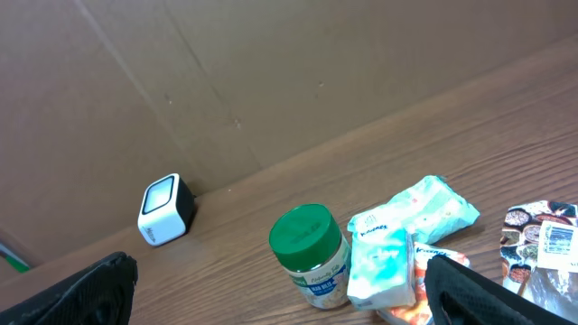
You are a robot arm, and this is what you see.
Prompt: What's the camera's distance to the jar (meters)?
Response: 0.254

Prompt: Give me the longest visible dimension of the jar. [meters]
Response: 0.101

Prompt: Does the smaller tissue pack at pixel (380, 288) stretch wider than 0.07 m? Reply YES or NO.
Response: NO

